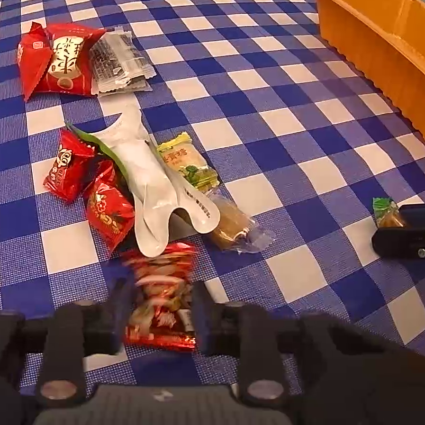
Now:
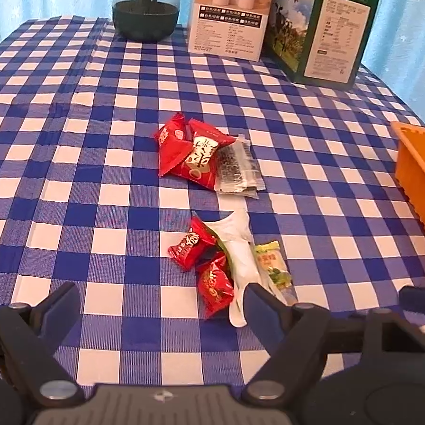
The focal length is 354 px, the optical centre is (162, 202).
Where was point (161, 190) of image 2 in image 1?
[29, 115]
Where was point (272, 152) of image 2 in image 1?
[162, 39]
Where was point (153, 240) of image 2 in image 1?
[24, 177]
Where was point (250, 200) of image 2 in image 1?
[142, 94]
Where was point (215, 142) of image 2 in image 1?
[79, 39]
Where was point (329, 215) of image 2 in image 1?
[250, 89]
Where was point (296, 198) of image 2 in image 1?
[203, 79]
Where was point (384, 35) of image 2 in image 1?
out of view
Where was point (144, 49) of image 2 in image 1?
out of view
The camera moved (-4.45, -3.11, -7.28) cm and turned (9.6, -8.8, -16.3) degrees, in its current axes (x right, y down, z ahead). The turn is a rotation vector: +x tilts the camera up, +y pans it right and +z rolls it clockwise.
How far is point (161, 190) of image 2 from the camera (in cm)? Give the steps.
In image 1: (29, 115)
Lens distortion: too large to triangulate
Estimated depth: about 34.4 cm
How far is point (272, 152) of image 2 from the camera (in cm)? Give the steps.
In image 1: (162, 39)
Lens distortion: too large to triangulate
Estimated depth: about 40.5 cm
